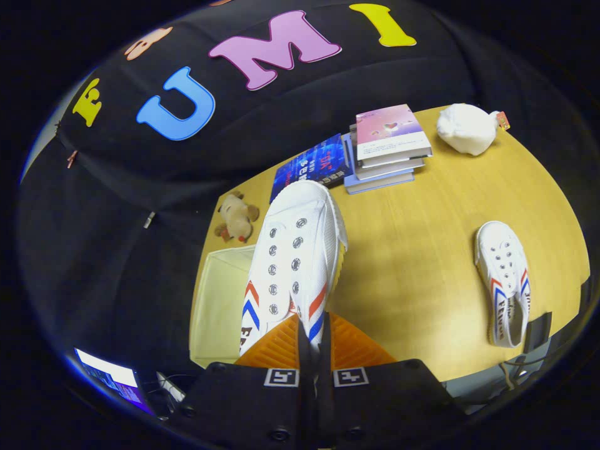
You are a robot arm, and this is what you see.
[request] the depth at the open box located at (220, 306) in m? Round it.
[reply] ~0.37 meters.
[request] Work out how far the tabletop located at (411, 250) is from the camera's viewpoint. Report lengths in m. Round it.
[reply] ~0.33 meters.
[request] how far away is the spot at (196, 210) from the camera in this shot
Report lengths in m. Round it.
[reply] ~1.08 meters.
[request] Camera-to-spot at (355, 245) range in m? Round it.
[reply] ~0.41 meters.
